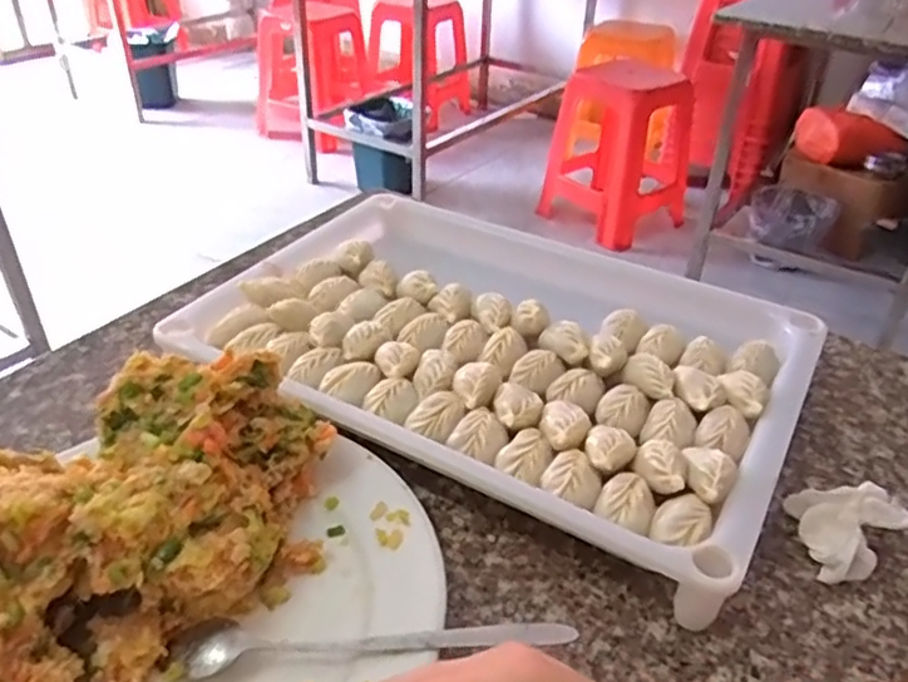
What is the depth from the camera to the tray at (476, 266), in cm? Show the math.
Edge pixels: (190, 303), (736, 592)
Physical span across the view ≈ 42.4 cm
Apparent span = sqrt((736 - 190)^2 + (592 - 303)^2) = 618 px
Focal length ≈ 750 px
Depth = focal length * physical span / apparent span = 750 * 42.4 / 618 = 51.5 cm
